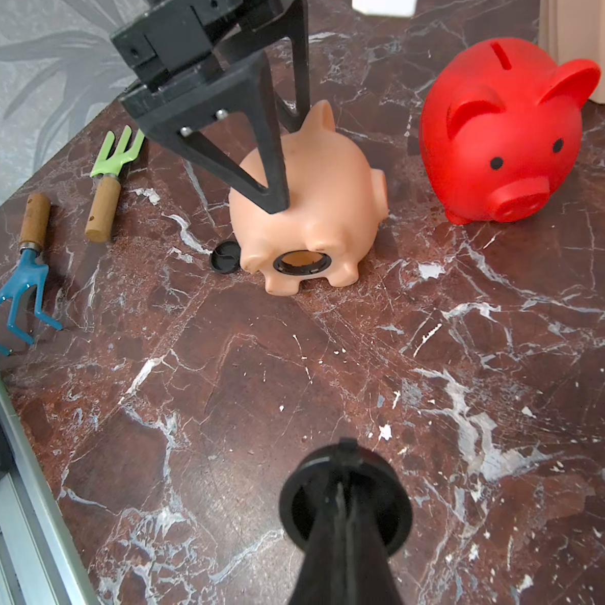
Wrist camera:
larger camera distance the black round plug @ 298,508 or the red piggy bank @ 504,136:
red piggy bank
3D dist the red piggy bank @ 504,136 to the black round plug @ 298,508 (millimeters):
215
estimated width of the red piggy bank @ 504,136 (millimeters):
105
